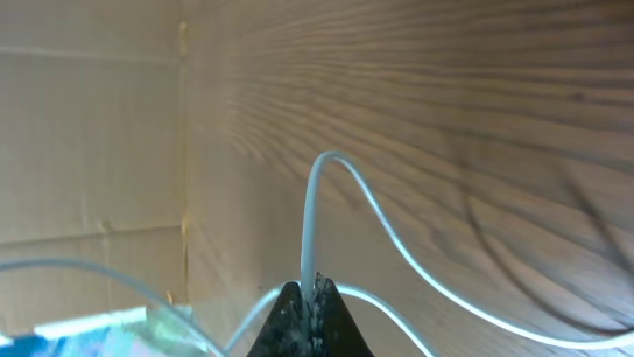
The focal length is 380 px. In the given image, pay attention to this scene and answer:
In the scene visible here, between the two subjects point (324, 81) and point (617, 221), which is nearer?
point (617, 221)

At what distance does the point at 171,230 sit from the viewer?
897mm

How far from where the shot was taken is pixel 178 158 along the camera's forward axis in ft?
2.83

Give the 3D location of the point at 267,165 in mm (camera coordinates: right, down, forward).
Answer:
(-54, -15, 411)

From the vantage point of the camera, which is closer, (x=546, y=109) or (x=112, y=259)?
(x=546, y=109)

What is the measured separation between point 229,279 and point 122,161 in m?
0.42

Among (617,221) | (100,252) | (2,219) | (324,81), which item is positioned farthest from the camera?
(100,252)

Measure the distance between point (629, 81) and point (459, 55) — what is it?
0.07 m

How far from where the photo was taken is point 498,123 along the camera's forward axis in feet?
0.55

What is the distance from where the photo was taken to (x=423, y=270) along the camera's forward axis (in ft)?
0.69

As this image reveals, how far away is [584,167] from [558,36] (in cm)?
4.9

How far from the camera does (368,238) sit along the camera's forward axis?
25.4 cm

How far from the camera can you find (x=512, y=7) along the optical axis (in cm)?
16.0

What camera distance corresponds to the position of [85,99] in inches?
29.74

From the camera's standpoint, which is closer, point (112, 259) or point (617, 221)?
point (617, 221)

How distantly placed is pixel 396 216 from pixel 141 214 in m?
0.78

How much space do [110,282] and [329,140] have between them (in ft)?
2.63

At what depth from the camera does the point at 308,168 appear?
0.33 meters

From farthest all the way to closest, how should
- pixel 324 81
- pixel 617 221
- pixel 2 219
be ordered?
pixel 2 219
pixel 324 81
pixel 617 221

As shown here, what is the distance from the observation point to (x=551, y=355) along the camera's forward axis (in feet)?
0.50

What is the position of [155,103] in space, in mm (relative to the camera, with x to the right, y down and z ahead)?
(-356, -166, 815)

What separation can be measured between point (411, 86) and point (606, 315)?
134 millimetres

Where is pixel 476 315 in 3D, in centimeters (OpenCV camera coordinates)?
(7.5, 6.5, 18.2)
